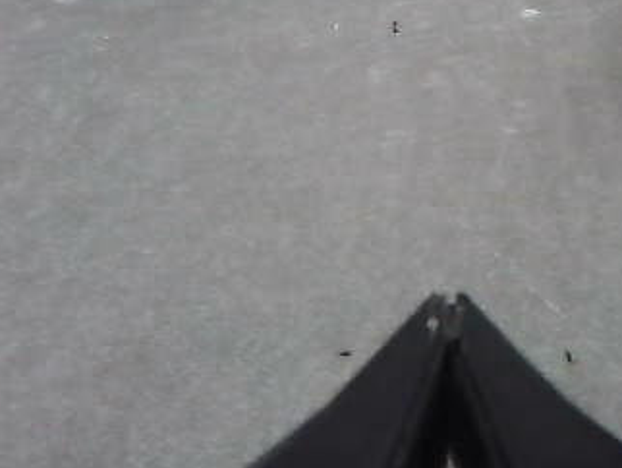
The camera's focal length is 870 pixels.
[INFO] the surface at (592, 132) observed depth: 0.368 meters
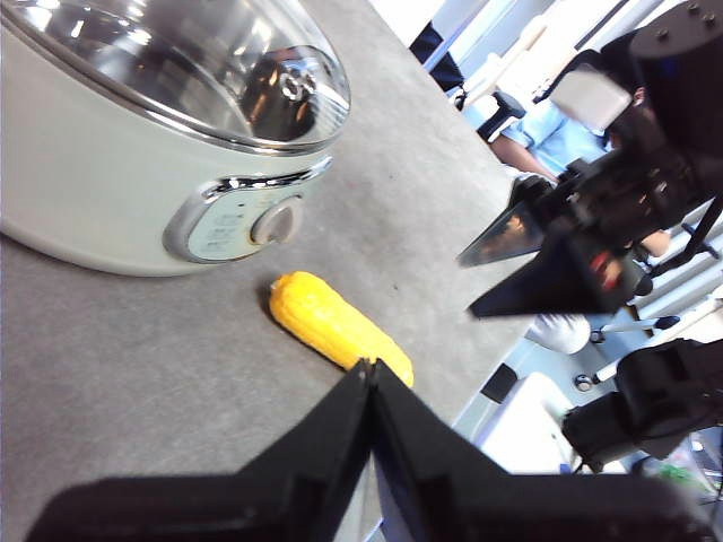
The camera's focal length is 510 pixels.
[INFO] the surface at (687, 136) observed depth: 0.264 meters
